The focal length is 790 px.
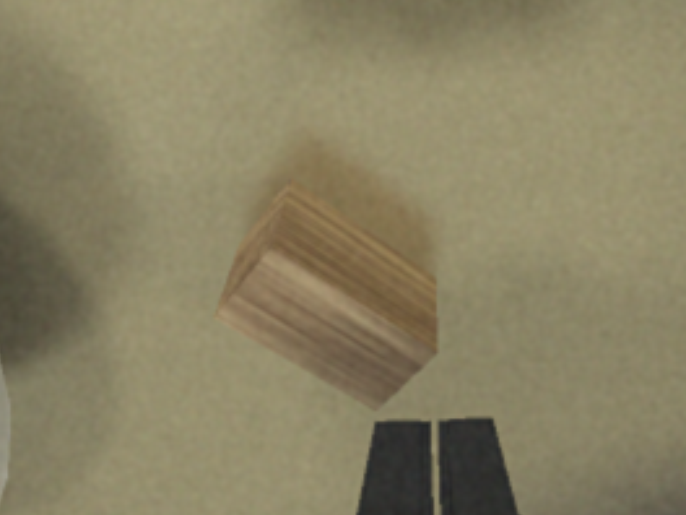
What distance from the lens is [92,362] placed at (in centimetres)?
27.0

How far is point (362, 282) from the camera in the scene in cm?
21.2

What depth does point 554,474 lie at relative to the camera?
0.283 metres

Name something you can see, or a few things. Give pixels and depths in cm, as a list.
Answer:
- block (331,297): 20.3 cm

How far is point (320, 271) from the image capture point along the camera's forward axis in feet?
0.664

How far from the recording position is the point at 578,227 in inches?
8.96
